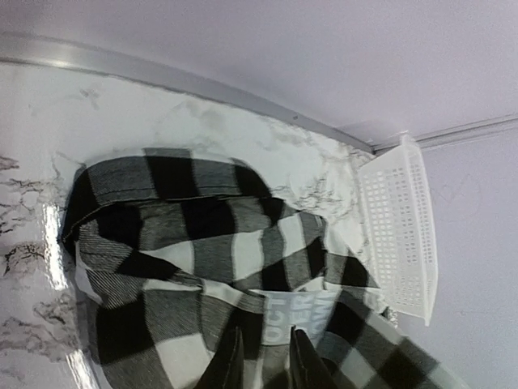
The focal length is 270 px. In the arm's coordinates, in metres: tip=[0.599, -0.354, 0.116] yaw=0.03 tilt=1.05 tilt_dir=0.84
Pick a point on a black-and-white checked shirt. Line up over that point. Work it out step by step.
Black-and-white checked shirt: pixel (179, 237)
Where the gripper would land: (161, 314)
Offset right in the picture: about 0.016 m
Offset up in the picture: about 0.049 m
Picture right, in the arm's axes = (cos(yaw), sin(yaw)) = (cos(0.03), sin(0.03)) = (1.000, 0.030)
Picture up, in the arm's axes = (-sin(yaw), cos(yaw)) = (-0.030, 1.000)
Move = offset right * picture right + offset up * picture up = 0.016 * (1.000, 0.030) + 0.049 * (-0.030, 1.000) = (0.015, 0.049) m
Goal = tip + move = (0.599, -0.354) + (0.015, 0.049) = (0.614, -0.305) m
Length of the move = sqrt(0.015^2 + 0.049^2) = 0.051 m
Lined up before moving (within 0.02 m)? 0.051 >= 0.02, so no
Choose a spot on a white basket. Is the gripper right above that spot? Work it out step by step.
White basket: pixel (392, 180)
Where the gripper would land: (161, 314)
Offset right in the picture: about 0.364 m
Offset up in the picture: about 0.160 m
Picture right, in the arm's axes = (cos(yaw), sin(yaw)) = (cos(0.03), sin(0.03)) = (1.000, 0.030)
Picture up, in the arm's axes = (-sin(yaw), cos(yaw)) = (-0.030, 1.000)
Move = offset right * picture right + offset up * picture up = 0.364 * (1.000, 0.030) + 0.160 * (-0.030, 1.000) = (0.359, 0.171) m
Goal = tip + move = (0.599, -0.354) + (0.359, 0.171) = (0.958, -0.183) m
Length of the move = sqrt(0.359^2 + 0.171^2) = 0.398 m
Lined up (within 0.02 m)? 0.398 >= 0.02, so no
